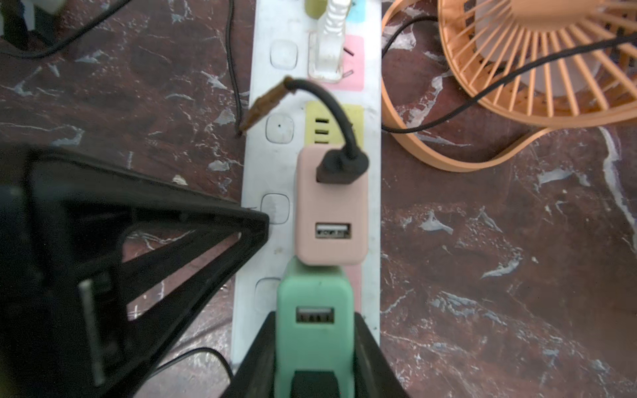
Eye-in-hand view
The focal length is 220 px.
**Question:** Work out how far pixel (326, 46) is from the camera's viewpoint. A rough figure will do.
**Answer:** 119 mm.

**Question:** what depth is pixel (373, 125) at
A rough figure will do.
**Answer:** 134 mm.

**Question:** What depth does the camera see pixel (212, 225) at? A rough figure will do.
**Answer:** 85 mm.

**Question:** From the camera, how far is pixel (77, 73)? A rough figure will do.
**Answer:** 145 mm.

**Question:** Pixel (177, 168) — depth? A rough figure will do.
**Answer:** 146 mm.

